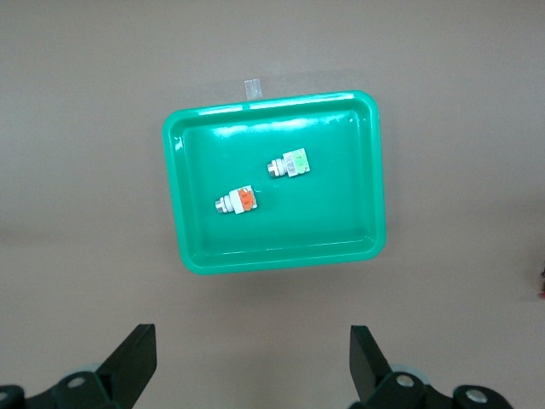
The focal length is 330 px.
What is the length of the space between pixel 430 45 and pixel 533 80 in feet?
0.554

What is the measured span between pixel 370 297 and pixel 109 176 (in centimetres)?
48.6

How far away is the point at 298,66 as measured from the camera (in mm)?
512

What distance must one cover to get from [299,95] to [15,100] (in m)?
0.459

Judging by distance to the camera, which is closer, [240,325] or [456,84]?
[456,84]

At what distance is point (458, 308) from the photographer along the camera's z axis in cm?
56.6

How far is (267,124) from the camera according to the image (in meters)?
0.527

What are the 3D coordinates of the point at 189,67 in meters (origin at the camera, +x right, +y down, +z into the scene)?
(-0.135, -0.221, 0.516)

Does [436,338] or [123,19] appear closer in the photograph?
[123,19]

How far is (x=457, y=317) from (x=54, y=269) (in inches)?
27.92

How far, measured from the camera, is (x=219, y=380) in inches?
23.62

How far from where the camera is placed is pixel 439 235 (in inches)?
21.54

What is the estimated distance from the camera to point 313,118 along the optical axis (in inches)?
20.62

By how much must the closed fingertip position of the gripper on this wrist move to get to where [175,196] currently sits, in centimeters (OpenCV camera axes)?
(-14.6, -8.1, 35.6)

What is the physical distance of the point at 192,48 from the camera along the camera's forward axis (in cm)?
51.2

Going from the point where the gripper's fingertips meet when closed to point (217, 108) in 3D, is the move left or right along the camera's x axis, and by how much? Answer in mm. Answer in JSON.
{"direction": "left", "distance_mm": 77}

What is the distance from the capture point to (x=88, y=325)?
590 mm

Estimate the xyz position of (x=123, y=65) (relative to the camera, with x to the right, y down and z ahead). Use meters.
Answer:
(-0.239, -0.226, 0.518)

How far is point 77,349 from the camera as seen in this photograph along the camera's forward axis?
0.598 metres

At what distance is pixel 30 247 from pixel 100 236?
0.425 feet

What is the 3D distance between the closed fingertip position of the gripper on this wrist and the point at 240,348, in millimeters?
467

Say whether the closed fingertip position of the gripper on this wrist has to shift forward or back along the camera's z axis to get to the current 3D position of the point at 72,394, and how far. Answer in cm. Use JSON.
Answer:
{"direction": "back", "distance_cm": 6.7}

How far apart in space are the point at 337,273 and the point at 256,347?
196mm

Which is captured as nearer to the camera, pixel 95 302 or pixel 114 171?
pixel 114 171

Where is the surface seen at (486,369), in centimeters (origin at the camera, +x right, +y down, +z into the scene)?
(37.7, 28.7, 58.3)
